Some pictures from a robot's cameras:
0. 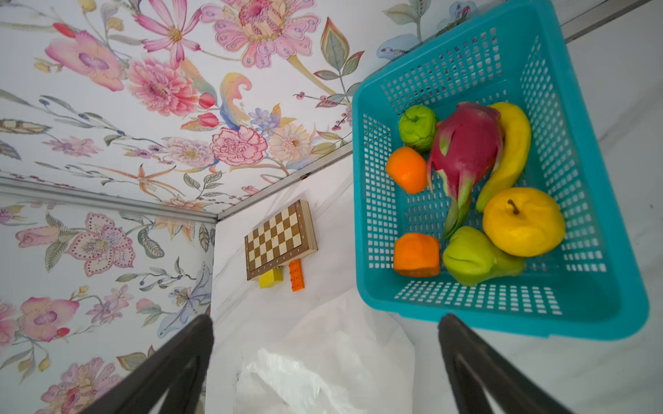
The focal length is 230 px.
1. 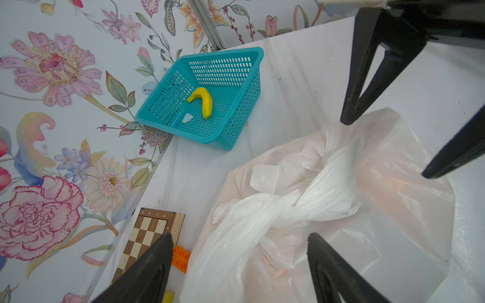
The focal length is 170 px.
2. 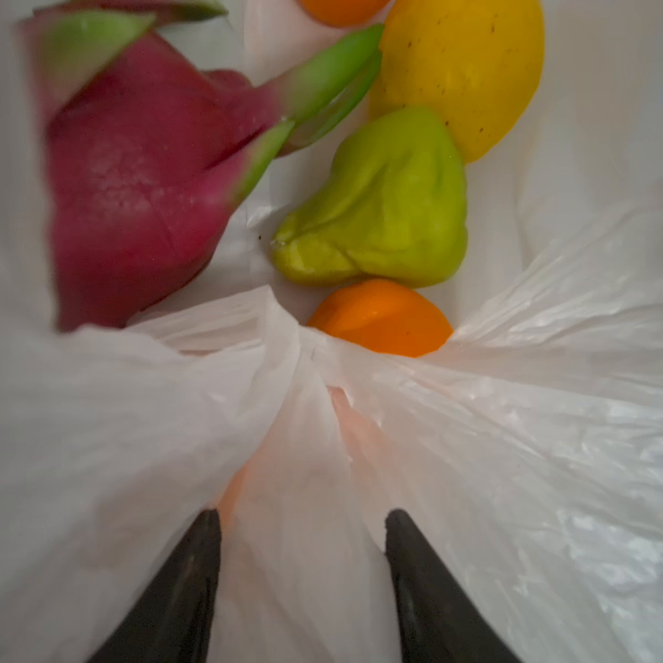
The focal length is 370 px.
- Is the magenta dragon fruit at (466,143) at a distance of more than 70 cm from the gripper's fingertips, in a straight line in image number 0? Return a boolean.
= false
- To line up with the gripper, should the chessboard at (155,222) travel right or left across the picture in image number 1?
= right
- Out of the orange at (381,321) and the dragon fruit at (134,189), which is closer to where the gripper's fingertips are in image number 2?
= orange
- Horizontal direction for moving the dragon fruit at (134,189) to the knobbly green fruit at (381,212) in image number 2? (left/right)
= right
